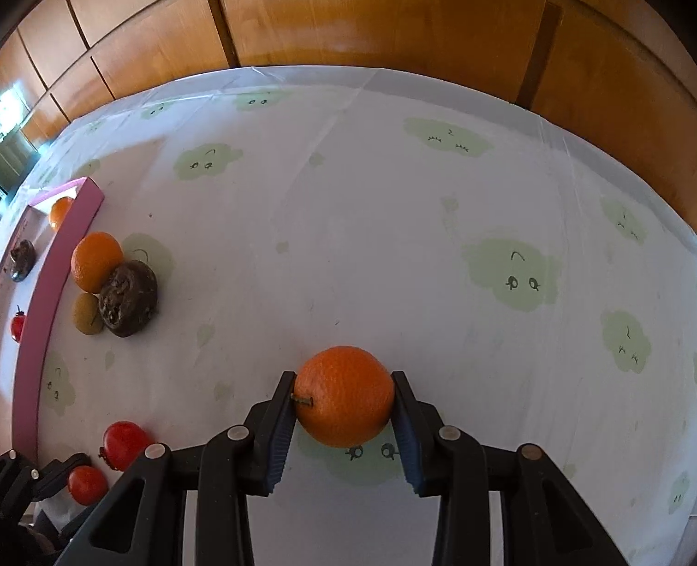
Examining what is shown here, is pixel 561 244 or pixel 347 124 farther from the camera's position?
pixel 347 124

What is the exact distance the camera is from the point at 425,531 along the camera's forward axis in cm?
8.8

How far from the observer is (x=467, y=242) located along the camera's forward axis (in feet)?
0.491

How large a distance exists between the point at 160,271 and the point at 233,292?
5.9 centimetres

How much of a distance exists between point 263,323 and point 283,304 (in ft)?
0.045

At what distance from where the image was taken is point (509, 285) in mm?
138

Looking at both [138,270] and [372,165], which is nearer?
[138,270]

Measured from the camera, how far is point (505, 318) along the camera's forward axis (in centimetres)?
13.0

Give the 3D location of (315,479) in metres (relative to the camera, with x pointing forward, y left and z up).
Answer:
(0.102, 0.014, -0.086)

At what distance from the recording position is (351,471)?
0.339ft

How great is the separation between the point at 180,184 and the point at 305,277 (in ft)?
0.449

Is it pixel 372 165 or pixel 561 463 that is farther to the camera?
pixel 372 165

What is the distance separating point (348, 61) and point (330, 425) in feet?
1.182

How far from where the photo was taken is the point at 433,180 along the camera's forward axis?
0.170 meters

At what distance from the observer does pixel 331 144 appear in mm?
187

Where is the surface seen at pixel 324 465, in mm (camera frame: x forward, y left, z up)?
(105, 10, -79)

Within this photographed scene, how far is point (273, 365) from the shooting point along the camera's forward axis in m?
0.125
